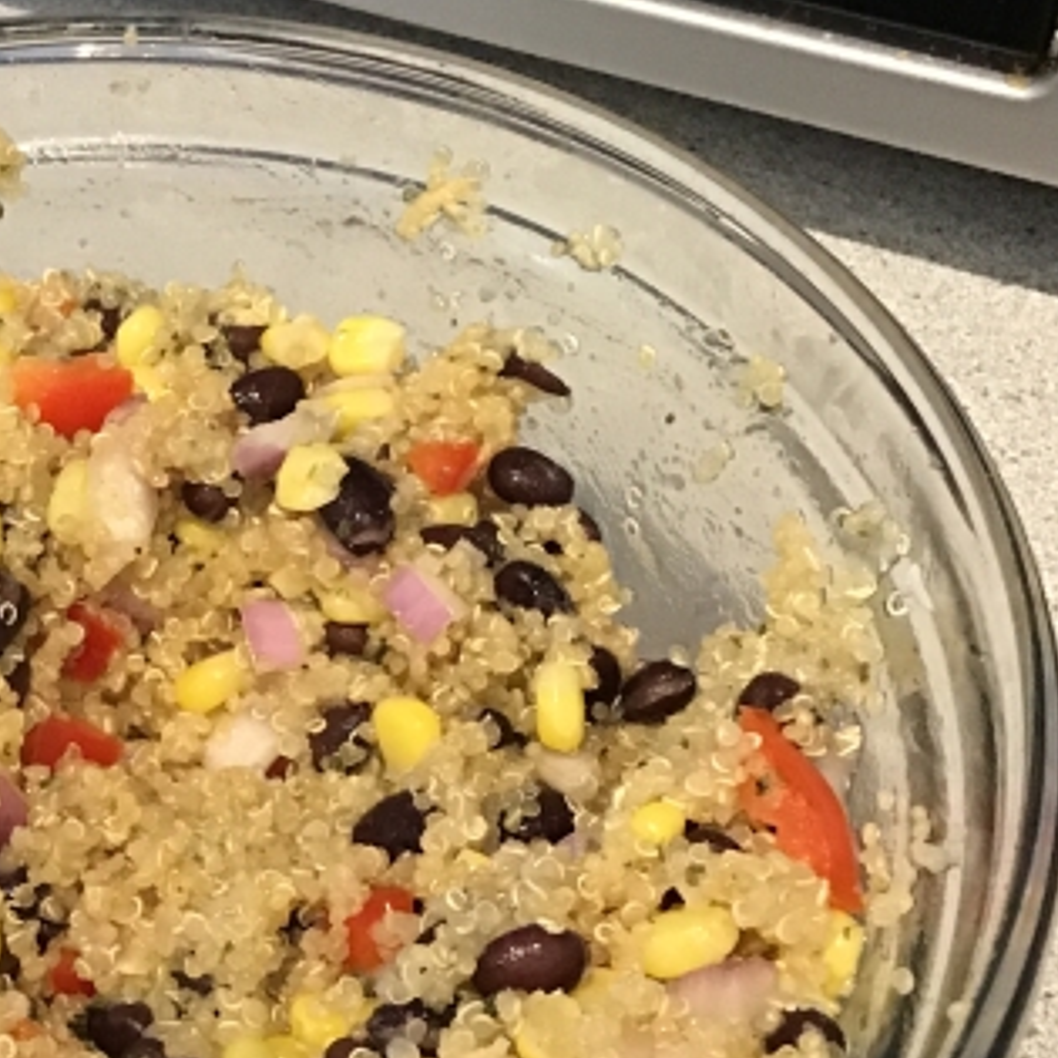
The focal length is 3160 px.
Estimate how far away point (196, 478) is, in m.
0.359
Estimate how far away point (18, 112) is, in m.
0.385
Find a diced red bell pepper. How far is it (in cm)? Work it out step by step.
Position in the image: (801, 814)
Edges: (743, 710), (858, 911)
Span in the image = √((858 − 743)² + (911 − 710)²) = 232 px
Physical span ≈ 2.3 cm
Distance from the camera = focal length × physical span ÷ span in the image = 3160 × 2.3 ÷ 232 = 31.3 cm
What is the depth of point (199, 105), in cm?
38.0
